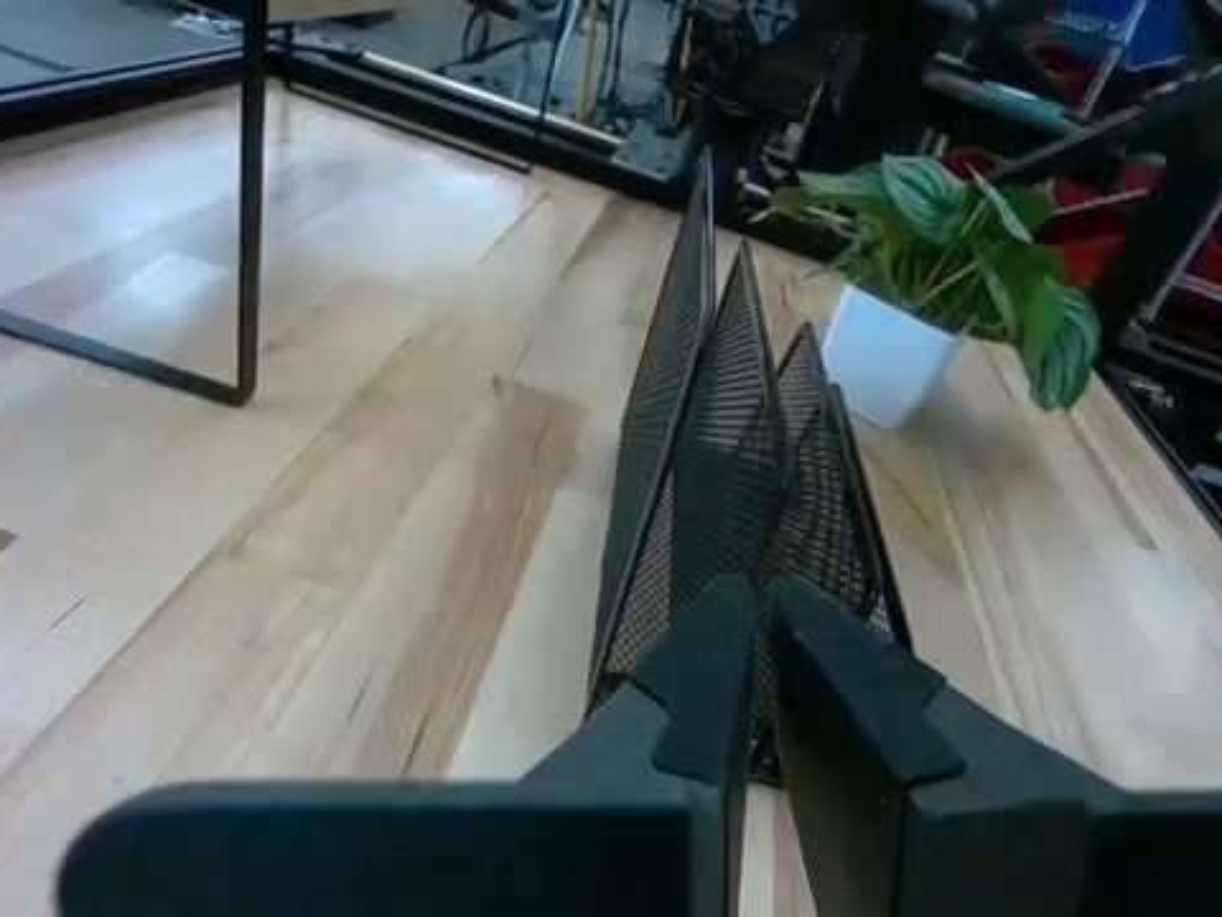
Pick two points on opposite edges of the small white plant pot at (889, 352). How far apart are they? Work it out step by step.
True span ~ 6.6 cm
Opposite edges: (857, 412), (903, 315)
Span in pixels = sqrt((903 - 857)**2 + (412 - 315)**2) = 107 px
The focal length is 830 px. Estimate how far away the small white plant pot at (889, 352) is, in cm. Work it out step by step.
Depth = focal length * true span / span in pixels = 830 * 6.6 / 107 = 51.2 cm
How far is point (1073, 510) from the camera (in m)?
0.495
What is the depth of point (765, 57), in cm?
61.7
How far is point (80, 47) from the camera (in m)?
0.521
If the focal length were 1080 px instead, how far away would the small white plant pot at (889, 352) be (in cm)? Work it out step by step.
Depth = focal length * true span / span in pixels = 1080 * 6.6 / 107 = 66.6 cm
